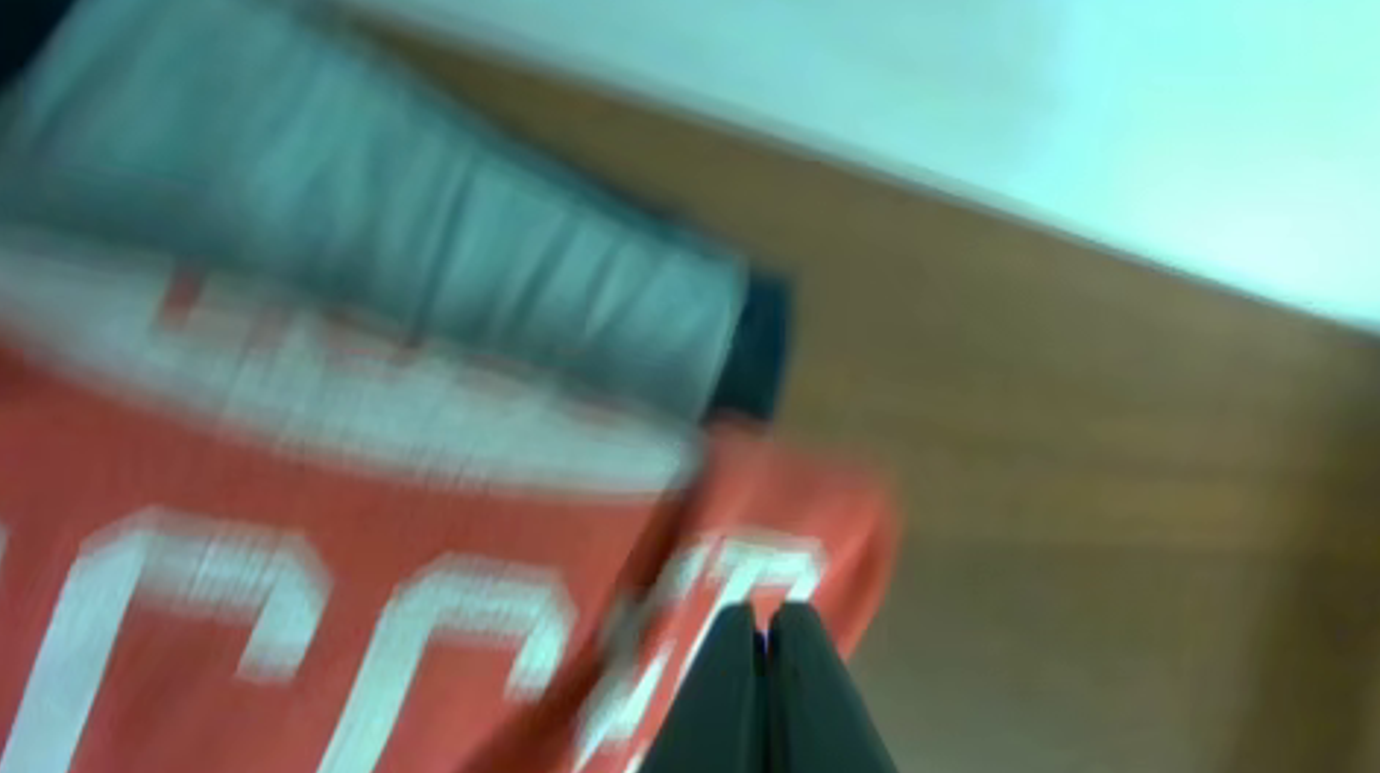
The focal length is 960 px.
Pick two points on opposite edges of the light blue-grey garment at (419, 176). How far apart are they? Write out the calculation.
Physical size: about 15.4 cm
Endpoints: (31, 67), (744, 267)
Size in the image = sqrt((744 - 31)^2 + (267 - 67)^2) = 741 px
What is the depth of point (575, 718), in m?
0.156
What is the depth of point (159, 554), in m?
0.130
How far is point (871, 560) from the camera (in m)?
0.215
